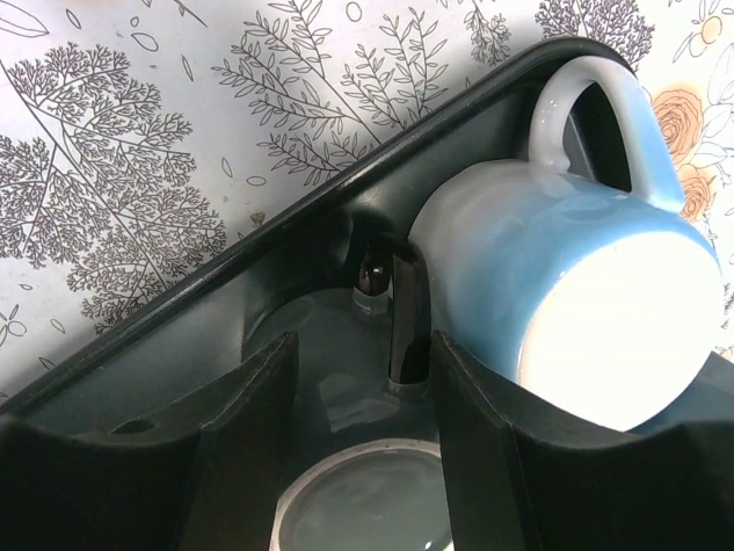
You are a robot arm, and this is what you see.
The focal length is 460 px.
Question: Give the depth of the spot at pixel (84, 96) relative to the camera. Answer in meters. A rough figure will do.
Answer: Roughly 0.16 m.

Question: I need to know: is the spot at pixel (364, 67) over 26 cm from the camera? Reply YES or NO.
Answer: NO.

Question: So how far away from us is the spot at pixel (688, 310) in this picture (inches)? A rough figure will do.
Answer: Roughly 5 in.

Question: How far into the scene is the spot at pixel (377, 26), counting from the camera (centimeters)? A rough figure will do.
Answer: Roughly 17 cm.

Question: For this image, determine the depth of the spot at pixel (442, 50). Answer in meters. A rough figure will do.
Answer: Roughly 0.18 m.

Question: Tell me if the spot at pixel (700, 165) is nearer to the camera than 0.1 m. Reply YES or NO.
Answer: NO.

